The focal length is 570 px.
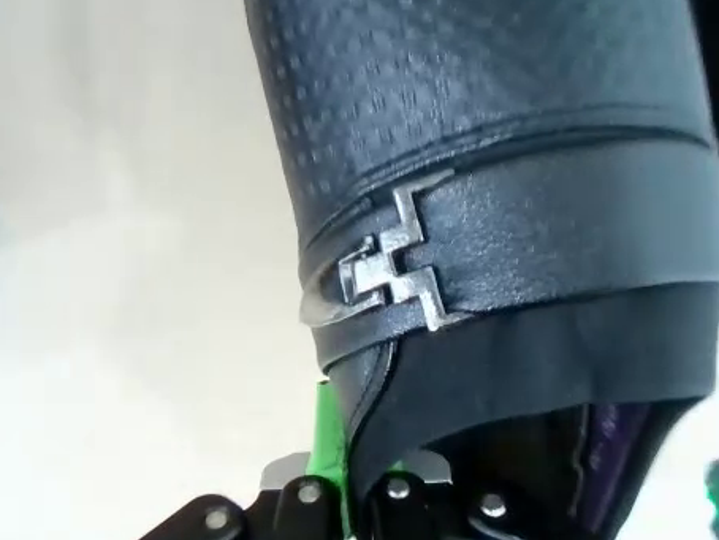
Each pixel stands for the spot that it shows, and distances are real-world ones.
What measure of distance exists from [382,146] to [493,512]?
0.224 ft

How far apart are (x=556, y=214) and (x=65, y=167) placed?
216 millimetres

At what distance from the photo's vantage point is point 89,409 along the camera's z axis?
11.96 inches

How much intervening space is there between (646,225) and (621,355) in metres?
0.022

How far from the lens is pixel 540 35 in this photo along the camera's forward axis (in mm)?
88

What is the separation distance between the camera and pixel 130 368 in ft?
0.951

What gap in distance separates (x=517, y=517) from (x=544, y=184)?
58 mm

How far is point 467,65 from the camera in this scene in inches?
3.61

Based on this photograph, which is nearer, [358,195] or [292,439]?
[358,195]

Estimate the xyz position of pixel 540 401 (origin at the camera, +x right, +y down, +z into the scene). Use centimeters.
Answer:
(3.0, 2.1, 8.9)

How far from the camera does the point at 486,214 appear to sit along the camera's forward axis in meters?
0.092

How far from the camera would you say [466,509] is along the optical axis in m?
0.099

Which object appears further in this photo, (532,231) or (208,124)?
(208,124)

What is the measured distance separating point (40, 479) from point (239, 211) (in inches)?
9.92

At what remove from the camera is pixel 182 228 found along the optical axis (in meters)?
0.251

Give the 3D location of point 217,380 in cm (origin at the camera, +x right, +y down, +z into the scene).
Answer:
(-7.7, 6.0, 30.0)

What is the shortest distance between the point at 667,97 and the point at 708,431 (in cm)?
39.4

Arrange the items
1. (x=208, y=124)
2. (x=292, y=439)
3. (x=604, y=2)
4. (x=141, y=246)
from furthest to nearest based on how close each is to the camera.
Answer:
(x=292, y=439)
(x=141, y=246)
(x=208, y=124)
(x=604, y=2)

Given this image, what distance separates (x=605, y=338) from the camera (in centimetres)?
9.0

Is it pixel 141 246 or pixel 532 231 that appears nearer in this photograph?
pixel 532 231

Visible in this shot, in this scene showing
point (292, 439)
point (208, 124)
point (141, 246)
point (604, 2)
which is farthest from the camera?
point (292, 439)

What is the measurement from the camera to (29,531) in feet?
1.201

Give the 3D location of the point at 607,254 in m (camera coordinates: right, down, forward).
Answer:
(0.040, -0.003, 0.087)
